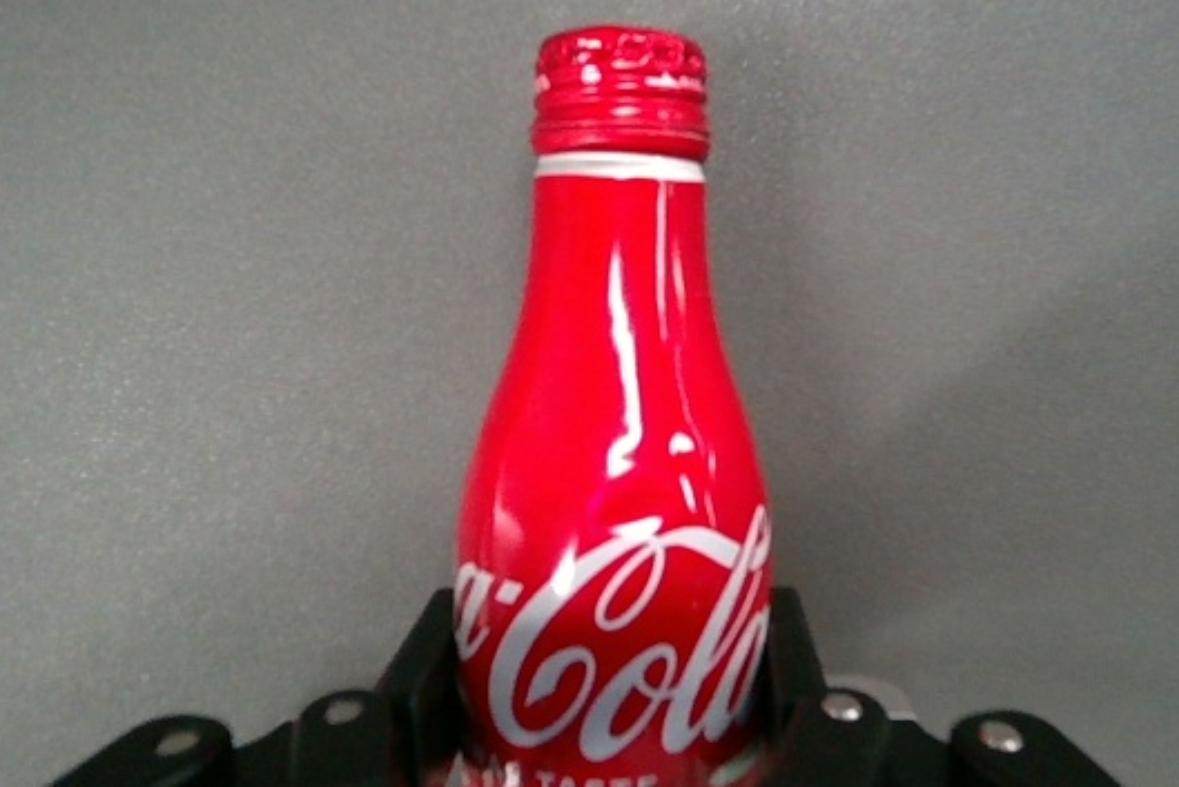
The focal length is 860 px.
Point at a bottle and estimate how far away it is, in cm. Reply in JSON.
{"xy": [616, 529], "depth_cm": 10.7}
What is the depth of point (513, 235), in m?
0.164
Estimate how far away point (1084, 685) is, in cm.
17.2
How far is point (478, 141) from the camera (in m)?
0.162
